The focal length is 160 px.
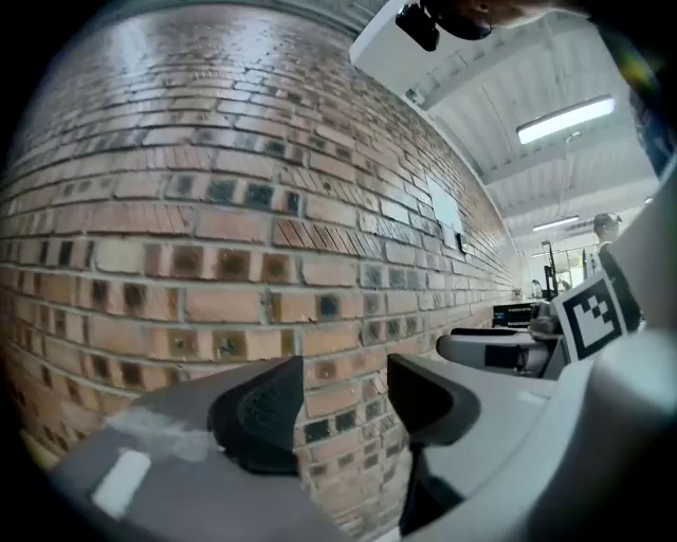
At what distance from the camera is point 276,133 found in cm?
26.6

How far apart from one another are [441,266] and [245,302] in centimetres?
56.7

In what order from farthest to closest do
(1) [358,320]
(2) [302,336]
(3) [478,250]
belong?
1. (3) [478,250]
2. (1) [358,320]
3. (2) [302,336]

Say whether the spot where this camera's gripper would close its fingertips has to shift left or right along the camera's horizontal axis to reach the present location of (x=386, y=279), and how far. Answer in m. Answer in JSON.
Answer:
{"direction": "right", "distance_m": 0.092}

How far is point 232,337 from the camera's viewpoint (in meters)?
0.197

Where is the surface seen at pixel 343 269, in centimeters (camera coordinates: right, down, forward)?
(0.0, -1.2, 30.6)

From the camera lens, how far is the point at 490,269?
91.4cm

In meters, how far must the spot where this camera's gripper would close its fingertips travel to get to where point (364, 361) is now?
0.228

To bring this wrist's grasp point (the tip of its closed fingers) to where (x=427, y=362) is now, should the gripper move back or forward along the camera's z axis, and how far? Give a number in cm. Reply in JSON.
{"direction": "back", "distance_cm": 3.9}

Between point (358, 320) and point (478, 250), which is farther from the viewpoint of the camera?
point (478, 250)

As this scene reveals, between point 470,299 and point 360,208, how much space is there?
656 mm

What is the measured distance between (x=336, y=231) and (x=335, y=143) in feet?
0.843

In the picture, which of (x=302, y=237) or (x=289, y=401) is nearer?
(x=289, y=401)

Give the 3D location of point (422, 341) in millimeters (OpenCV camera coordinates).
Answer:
(220, 183, 399)

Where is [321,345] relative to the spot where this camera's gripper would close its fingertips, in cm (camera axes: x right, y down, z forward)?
(-4.6, 6.8, 15.2)

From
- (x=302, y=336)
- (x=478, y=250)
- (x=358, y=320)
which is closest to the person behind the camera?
(x=302, y=336)

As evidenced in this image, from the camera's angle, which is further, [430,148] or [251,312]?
[430,148]

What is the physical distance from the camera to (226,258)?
8.19 inches

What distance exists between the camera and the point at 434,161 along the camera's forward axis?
0.672m

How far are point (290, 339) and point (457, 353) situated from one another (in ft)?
0.746

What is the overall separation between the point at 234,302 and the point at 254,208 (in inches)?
6.12

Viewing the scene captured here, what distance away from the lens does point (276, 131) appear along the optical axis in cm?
26.7

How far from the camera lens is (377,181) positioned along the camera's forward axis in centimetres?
39.7

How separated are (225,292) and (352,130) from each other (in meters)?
0.539

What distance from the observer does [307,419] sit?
0.737 feet

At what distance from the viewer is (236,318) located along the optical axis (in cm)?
20.5

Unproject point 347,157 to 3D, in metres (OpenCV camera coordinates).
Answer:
(0.011, -0.305, 0.357)
